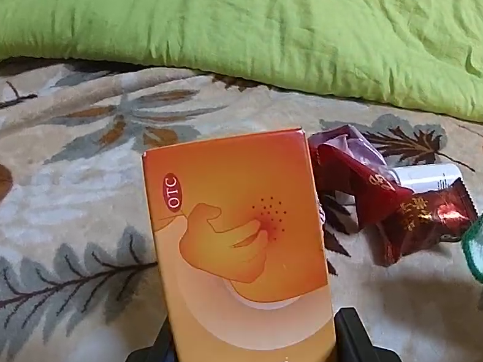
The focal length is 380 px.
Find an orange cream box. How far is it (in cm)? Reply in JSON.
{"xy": [233, 206], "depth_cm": 10.0}
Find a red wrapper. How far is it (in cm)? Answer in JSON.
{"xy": [431, 217], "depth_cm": 21.2}
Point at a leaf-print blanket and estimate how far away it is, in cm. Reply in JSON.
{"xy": [2, 275], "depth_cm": 17.3}
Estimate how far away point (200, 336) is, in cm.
9.5
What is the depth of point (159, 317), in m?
0.168
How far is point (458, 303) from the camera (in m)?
0.204
